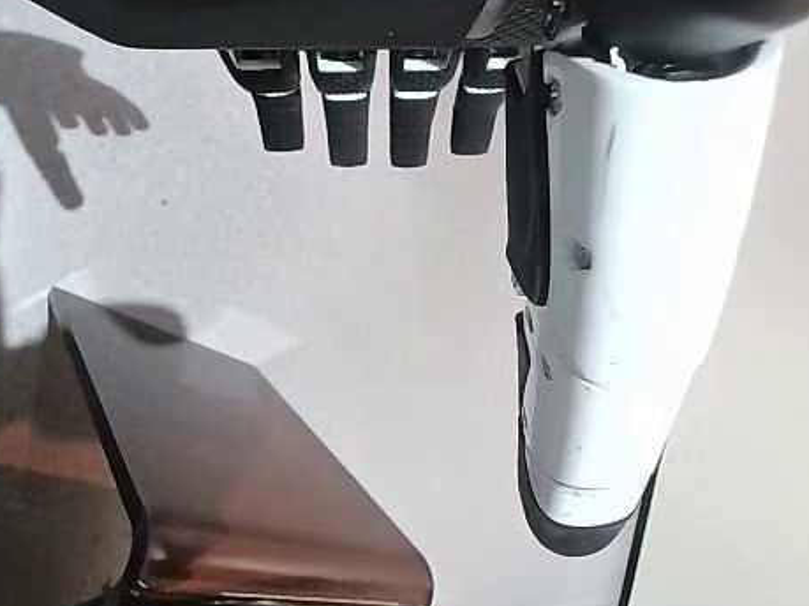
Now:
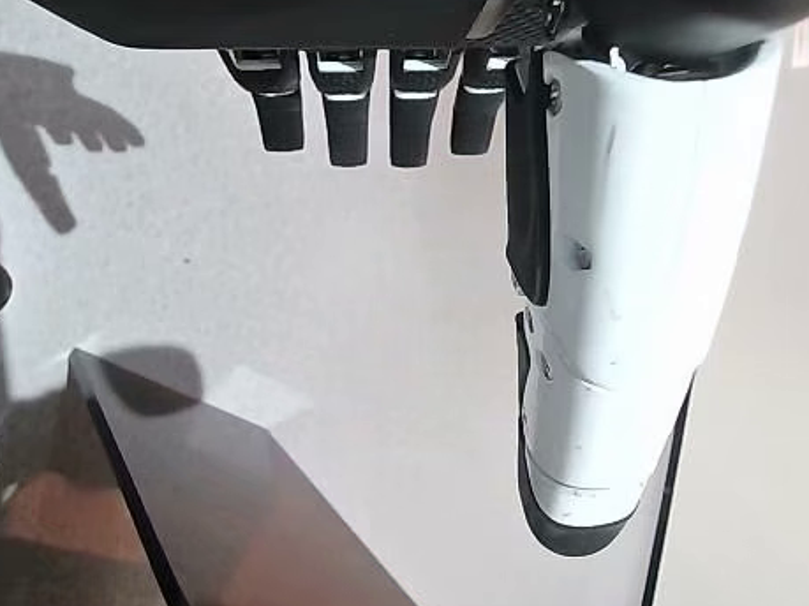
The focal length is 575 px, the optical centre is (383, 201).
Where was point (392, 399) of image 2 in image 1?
[380, 337]
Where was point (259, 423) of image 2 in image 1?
[247, 360]
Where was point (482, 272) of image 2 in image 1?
[471, 213]
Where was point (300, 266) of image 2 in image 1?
[282, 207]
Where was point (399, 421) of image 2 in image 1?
[388, 359]
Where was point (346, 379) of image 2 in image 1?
[333, 318]
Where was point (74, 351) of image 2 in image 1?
[53, 289]
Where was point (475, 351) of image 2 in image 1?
[464, 291]
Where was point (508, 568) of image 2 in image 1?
[500, 496]
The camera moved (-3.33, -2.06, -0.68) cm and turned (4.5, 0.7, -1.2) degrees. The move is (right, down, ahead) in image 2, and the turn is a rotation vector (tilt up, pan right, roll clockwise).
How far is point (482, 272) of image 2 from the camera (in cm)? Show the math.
Match in image 1: (471, 213)
Lens distortion: small
Without the rotation = (471, 213) rotated by (-4.5, -0.7, 1.2) degrees = (463, 260)
Shift in x = 463 - 482 = -19 px
Pixels from centre = 463 - 383 = 80 px
Depth = (focal length * move right - pixels from centre * move ahead) / shift = (575 * (-3.33) - 80 * (-0.68)) / (-19) = (-1914.75 - (-54.4)) / (-19) = -1860.35 / (-19) = 97.9 cm
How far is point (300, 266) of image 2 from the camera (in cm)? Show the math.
Match in image 1: (282, 207)
Lens distortion: small
Without the rotation = (282, 207) rotated by (-4.5, -0.7, 1.2) degrees = (274, 250)
Shift in x = 274 - 300 = -26 px
Pixels from centre = 274 - 383 = -109 px
Depth = (focal length * move right - pixels from centre * move ahead) / shift = (575 * (-3.33) - (-109) * (-0.68)) / (-26) = (-1914.75 - 74.12) / (-26) = -1988.87 / (-26) = 76.5 cm
